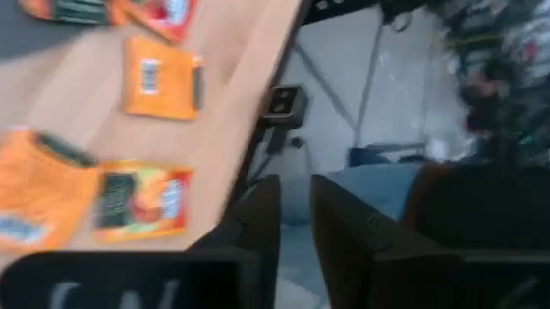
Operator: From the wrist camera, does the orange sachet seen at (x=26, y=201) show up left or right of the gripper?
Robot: Left.
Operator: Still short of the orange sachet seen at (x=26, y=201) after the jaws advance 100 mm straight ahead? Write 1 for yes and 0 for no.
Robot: 0
